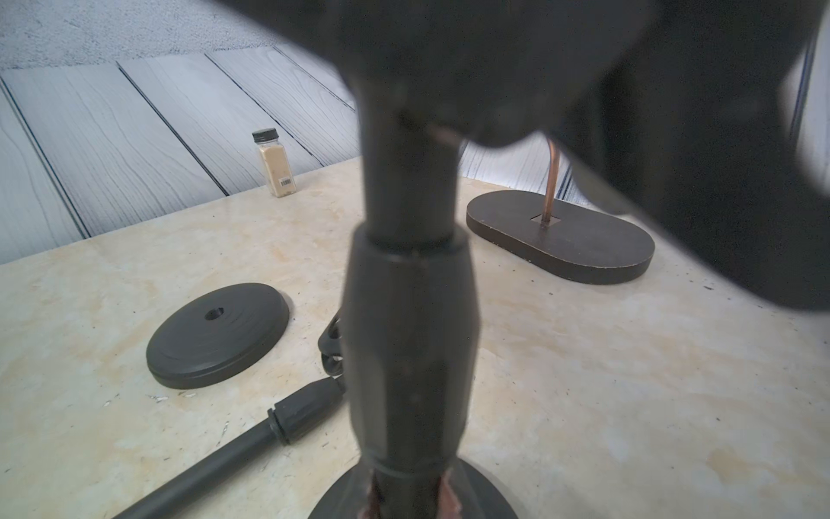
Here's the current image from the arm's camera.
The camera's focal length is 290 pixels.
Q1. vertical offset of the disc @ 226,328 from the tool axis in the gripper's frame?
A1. down: 5.9 cm

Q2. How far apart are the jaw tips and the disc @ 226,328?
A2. ~21.8 cm

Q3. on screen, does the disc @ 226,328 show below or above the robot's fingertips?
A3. above

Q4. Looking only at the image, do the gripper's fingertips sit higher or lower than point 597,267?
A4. lower

